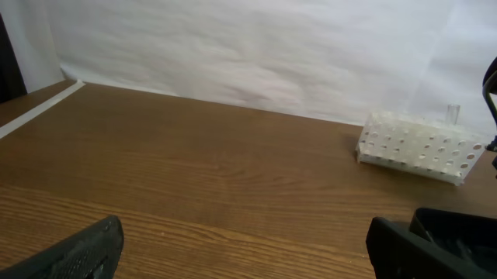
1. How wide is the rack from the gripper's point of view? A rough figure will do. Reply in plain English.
The rack: about 10 centimeters.
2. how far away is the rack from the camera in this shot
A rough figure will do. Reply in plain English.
Estimated at 43 centimeters.
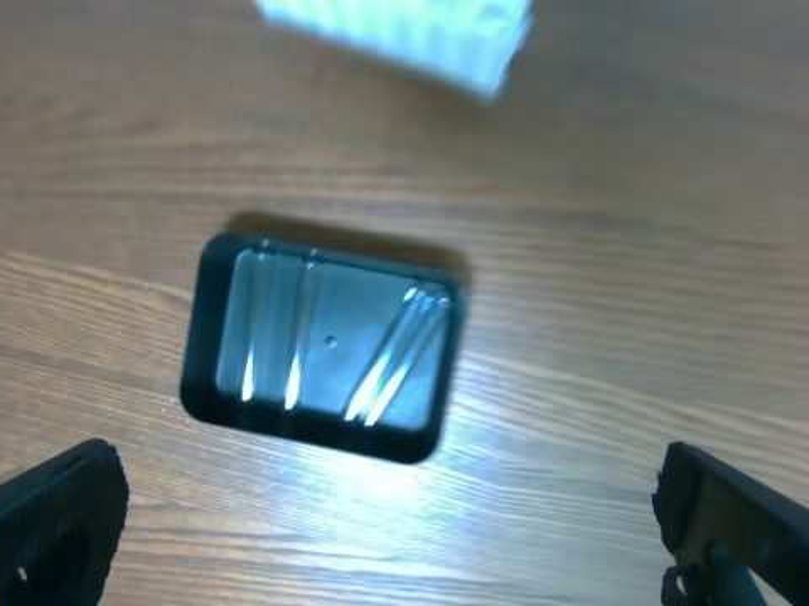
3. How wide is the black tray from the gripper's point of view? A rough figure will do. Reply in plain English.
The black tray: about 18 centimeters.
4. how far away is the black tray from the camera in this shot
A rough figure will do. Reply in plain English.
Estimated at 39 centimeters.
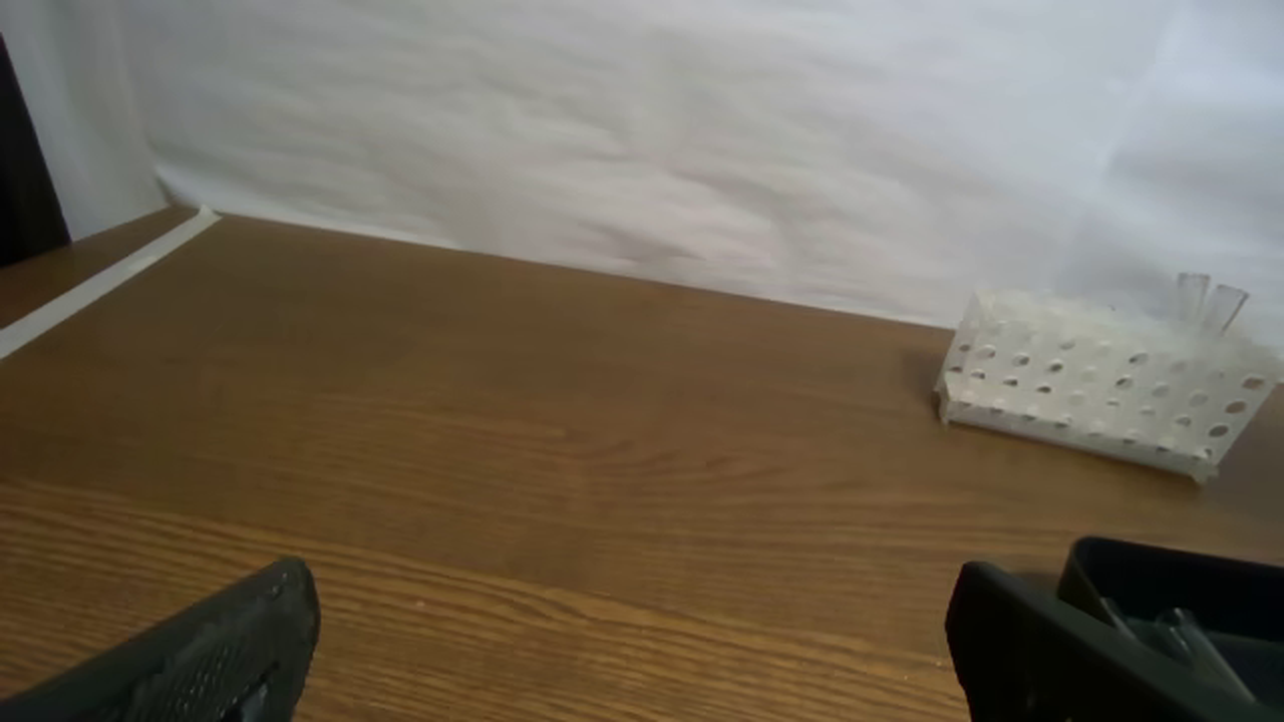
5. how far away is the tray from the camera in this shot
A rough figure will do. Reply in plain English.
Estimated at 32 centimeters.
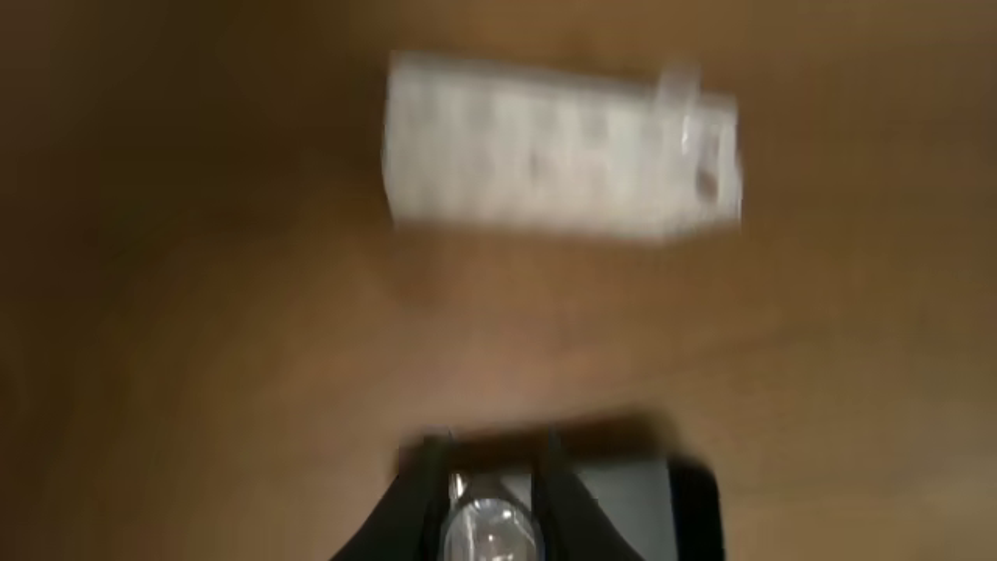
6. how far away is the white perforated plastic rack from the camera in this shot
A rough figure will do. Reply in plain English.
Estimated at 25 centimeters.
